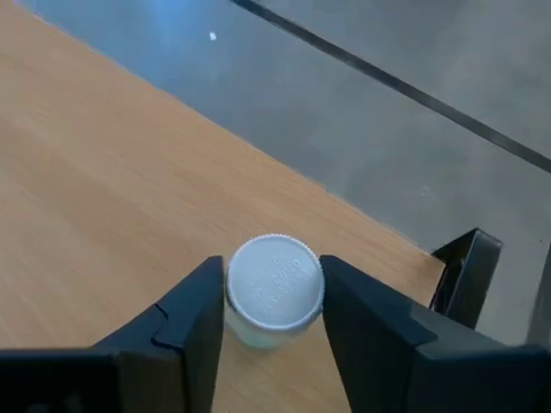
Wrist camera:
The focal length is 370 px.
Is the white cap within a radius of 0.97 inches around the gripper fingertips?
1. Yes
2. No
1
